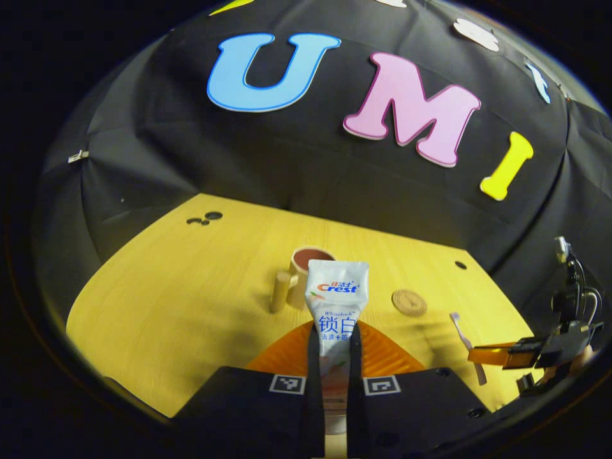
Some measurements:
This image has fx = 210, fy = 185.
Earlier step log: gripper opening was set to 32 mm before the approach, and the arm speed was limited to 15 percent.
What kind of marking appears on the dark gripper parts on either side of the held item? Black-and-white square markers
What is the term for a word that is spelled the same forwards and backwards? Such a word is called a palindrome.
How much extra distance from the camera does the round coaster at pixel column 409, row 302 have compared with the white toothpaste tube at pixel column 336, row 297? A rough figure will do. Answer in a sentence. The round coaster at pixel column 409, row 302 is farther from the camera than the white toothpaste tube at pixel column 336, row 297 by 25 centimetres.
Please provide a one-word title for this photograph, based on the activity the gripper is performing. Grasping
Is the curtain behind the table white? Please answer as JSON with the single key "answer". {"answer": "no"}
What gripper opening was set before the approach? 32 mm
